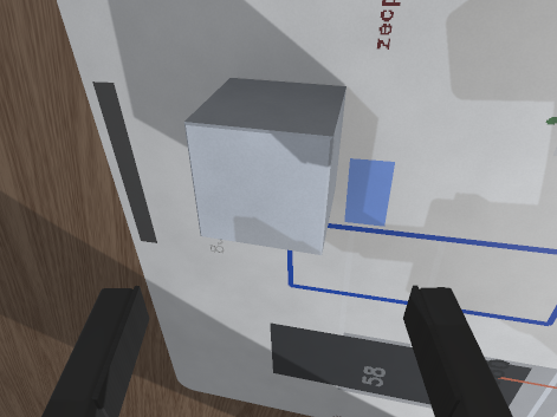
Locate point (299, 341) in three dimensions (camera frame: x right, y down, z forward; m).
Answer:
(0.014, 0.091, 0.266)

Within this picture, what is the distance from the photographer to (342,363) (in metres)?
0.27

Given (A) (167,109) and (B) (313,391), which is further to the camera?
(B) (313,391)

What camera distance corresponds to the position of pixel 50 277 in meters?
0.29

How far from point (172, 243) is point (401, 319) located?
14.5 cm

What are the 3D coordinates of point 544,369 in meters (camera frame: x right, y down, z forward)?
(0.154, 0.093, 0.229)

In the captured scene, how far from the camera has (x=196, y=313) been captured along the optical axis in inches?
10.79

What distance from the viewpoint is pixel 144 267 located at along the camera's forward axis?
0.26m

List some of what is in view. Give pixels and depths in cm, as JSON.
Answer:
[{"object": "block", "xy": [266, 162], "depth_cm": 13.1}]

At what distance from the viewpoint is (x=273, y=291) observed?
24.3 centimetres

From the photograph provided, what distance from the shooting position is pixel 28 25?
177mm

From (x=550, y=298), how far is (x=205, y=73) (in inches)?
7.92

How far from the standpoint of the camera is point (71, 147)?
8.37 inches

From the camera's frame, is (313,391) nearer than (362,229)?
No

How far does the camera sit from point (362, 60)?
0.504ft

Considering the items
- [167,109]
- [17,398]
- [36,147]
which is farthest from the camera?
[17,398]

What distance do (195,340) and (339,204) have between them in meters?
0.17

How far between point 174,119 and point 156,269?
0.11 metres
